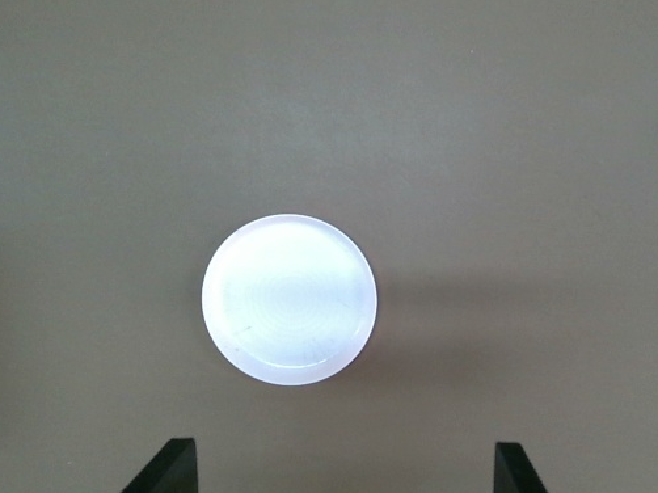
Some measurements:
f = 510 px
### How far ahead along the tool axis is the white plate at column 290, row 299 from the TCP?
39 cm

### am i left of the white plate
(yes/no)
no

